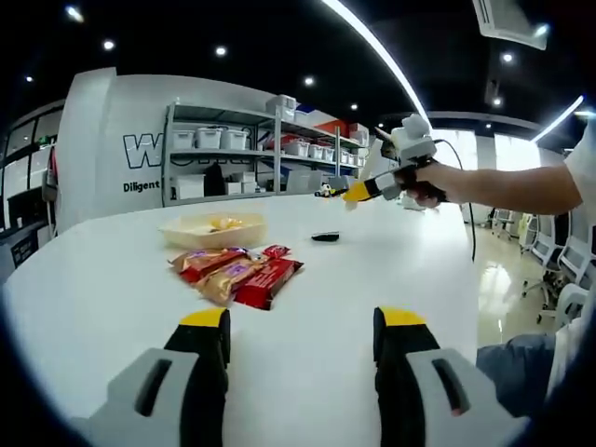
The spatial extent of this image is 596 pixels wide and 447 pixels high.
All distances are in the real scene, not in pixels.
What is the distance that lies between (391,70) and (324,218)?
111.86 inches

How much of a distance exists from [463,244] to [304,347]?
390 mm

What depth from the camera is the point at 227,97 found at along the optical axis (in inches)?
96.71

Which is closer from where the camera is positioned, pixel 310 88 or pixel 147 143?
pixel 147 143

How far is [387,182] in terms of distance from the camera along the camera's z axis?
27.9cm

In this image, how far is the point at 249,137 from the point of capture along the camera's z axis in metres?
2.936

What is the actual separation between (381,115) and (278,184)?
13.056 ft

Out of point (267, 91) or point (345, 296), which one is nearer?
point (345, 296)

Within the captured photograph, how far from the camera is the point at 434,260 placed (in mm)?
246

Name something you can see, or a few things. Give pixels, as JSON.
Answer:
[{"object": "round white table", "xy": [112, 307]}]

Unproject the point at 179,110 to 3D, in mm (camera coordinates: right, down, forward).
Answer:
(-1437, -1334, 1694)

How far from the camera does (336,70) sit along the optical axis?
2698 millimetres

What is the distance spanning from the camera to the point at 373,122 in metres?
4.662

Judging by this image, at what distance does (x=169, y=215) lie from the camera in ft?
2.065

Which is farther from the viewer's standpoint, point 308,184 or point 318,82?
point 318,82

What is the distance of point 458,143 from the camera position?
3.397 meters

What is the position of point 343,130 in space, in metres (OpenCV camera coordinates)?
(1.019, -2.279, 4.370)

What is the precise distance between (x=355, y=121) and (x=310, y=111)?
1478mm
